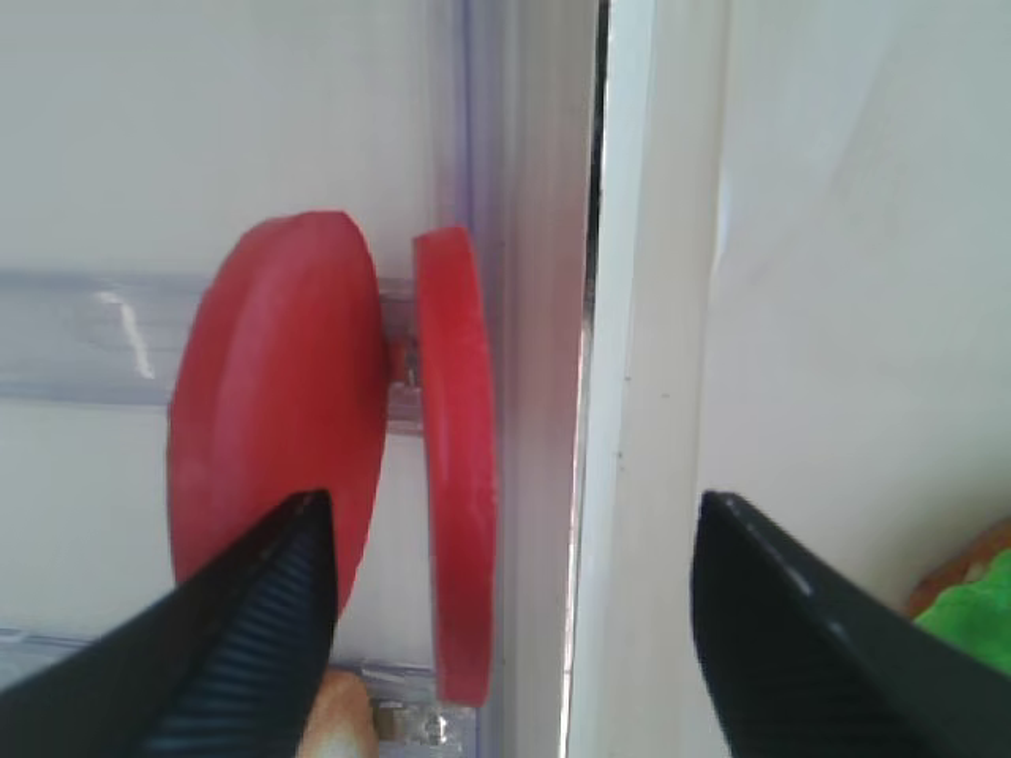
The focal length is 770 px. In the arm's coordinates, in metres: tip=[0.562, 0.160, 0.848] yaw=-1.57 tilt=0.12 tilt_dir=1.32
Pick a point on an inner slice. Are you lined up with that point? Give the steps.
Inner slice: at (455, 461)
Where the gripper would land: (514, 524)
Error right in the picture ≈ -0.007 m
Error up in the picture ≈ 0.018 m
Picture right, in the arm's axes = (cos(yaw), sin(yaw)) = (cos(-1.57), sin(-1.57)) = (0.001, -1.000)
Picture up, in the arm's axes = (-sin(yaw), cos(yaw)) = (1.000, 0.001)
Move = error right × picture right + error up × picture up = -0.007 × (0.001, -1.000) + 0.018 × (1.000, 0.001) = (0.018, 0.007) m
New position = tip + move = (0.562, 0.160) + (0.018, 0.007) = (0.580, 0.167) m
Length of the move = √(0.018² + 0.007²) = 0.019 m
Lined up (within 0.02 m)? 0.019 < 0.02, so yes
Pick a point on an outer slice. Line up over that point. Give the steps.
Outer slice: at (272, 414)
Where the gripper would land: (514, 524)
Error right in the picture ≈ -0.036 m
Error up in the picture ≈ 0.019 m
Picture right, in the arm's axes = (cos(yaw), sin(yaw)) = (cos(-1.57), sin(-1.57)) = (0.001, -1.000)
Picture up, in the arm's axes = (-sin(yaw), cos(yaw)) = (1.000, 0.001)
Move = error right × picture right + error up × picture up = -0.036 × (0.001, -1.000) + 0.019 × (1.000, 0.001) = (0.019, 0.036) m
New position = tip + move = (0.562, 0.160) + (0.019, 0.036) = (0.581, 0.196) m
Length of the move = √(0.019² + 0.036²) = 0.041 m
Lined up already (within 0.02 m)? 0.041 ≥ 0.02, so no
